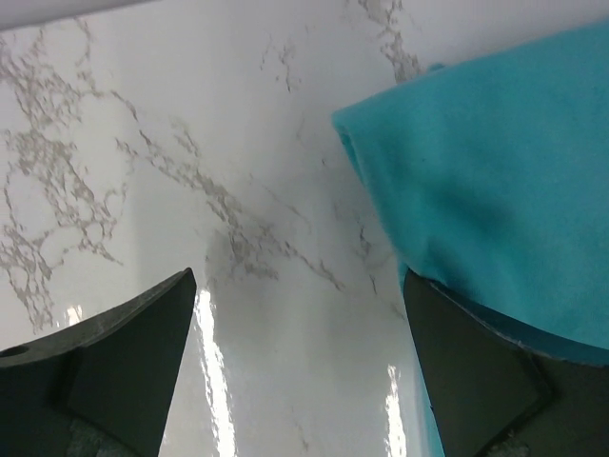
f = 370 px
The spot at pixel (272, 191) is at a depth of 6.3 in.
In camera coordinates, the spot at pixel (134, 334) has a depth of 3.8 in.
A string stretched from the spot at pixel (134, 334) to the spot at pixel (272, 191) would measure 3.3 in.
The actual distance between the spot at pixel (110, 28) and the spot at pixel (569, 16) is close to 7.5 in.
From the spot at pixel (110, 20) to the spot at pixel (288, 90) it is 3.4 in.
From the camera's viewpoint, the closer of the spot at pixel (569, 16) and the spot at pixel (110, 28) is the spot at pixel (569, 16).
